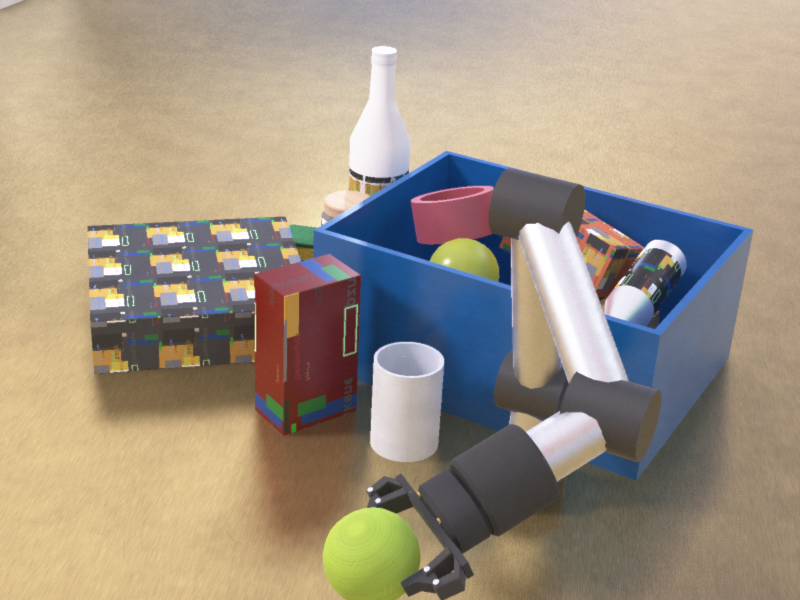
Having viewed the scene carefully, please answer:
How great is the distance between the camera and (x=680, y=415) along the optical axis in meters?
1.397

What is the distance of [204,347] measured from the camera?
57.13 inches

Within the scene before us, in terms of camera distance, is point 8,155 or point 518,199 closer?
point 518,199

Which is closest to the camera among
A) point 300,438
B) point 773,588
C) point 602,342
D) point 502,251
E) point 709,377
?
point 602,342

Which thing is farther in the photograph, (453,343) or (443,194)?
(443,194)

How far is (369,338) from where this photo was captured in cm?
141.7

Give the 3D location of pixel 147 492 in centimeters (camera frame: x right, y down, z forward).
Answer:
(-24.6, 18.8, 124.8)

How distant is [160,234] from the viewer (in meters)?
1.609

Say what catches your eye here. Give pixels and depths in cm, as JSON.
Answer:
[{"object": "mug", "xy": [406, 401], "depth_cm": 128.0}]

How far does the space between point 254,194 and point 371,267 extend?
571mm

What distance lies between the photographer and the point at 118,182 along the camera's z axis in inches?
75.54

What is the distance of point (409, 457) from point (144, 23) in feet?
5.350

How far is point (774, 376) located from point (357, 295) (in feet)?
1.719

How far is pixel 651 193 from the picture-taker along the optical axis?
198.0 cm

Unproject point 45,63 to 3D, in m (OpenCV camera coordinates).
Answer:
(-0.664, -0.443, 2.399)

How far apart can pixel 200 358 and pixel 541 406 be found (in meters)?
0.446

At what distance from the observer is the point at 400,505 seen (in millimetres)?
1010

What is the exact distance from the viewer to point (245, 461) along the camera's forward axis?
130.2 centimetres
